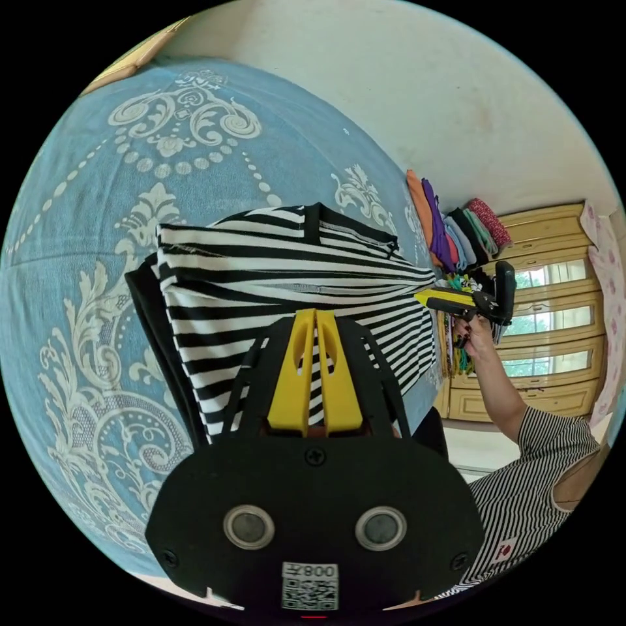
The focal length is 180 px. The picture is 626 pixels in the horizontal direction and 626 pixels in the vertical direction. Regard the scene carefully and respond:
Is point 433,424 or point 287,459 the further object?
point 433,424

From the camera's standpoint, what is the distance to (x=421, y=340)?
77.7cm

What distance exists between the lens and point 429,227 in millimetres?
1174

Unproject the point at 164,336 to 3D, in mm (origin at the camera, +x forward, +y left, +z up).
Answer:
(195, 200, -26)

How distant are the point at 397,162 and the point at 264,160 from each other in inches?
55.21

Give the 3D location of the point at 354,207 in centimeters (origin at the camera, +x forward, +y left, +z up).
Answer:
(57.7, -14.5, 39.2)

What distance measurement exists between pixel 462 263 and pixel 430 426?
70.45 inches

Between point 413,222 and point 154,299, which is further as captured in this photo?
point 413,222

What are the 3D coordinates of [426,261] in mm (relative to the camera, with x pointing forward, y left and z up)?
(1116, -794, 396)

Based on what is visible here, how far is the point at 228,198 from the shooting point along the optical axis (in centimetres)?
29.6

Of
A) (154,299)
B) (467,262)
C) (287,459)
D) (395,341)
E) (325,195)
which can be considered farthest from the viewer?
(467,262)

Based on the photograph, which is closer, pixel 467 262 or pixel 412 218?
pixel 412 218

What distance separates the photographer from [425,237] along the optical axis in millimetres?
1203

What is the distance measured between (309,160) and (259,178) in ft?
0.761

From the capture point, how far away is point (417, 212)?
3.882 ft

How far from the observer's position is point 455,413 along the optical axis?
2.550 m

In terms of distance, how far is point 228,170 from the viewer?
291mm

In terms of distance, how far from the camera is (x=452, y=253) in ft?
5.254

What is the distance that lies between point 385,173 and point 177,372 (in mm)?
1310

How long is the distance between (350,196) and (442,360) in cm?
124.1

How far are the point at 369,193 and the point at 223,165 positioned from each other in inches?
24.46

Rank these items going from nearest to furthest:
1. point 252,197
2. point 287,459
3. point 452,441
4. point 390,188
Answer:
point 287,459, point 252,197, point 390,188, point 452,441

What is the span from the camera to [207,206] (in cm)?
27.0
